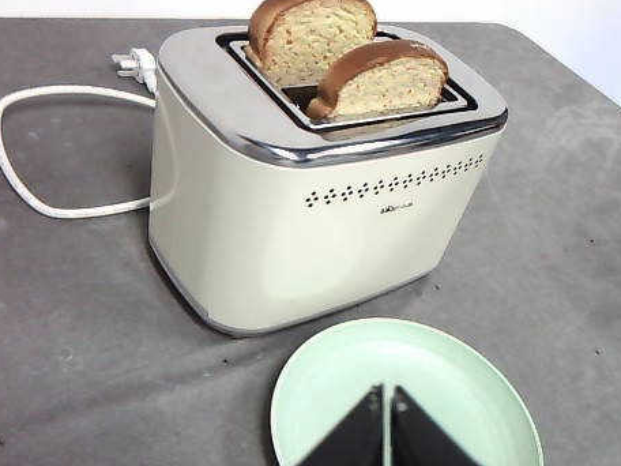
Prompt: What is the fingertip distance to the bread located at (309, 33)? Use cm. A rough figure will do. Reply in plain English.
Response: It measures 36 cm.

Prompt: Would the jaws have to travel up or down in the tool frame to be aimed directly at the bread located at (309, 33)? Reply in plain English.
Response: It's up.

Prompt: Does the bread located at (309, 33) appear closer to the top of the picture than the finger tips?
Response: Yes.

